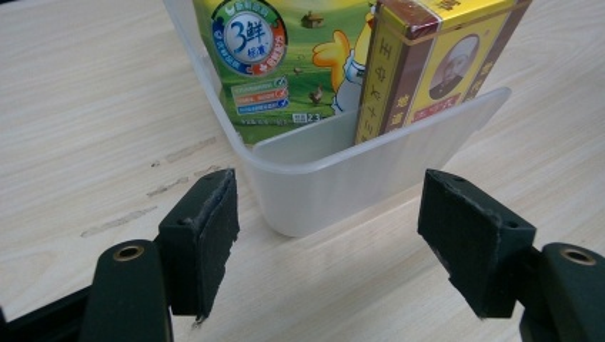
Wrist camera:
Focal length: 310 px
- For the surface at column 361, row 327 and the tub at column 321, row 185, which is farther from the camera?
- the surface at column 361, row 327
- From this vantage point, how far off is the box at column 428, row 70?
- around 13 cm
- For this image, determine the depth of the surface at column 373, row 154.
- around 13 cm
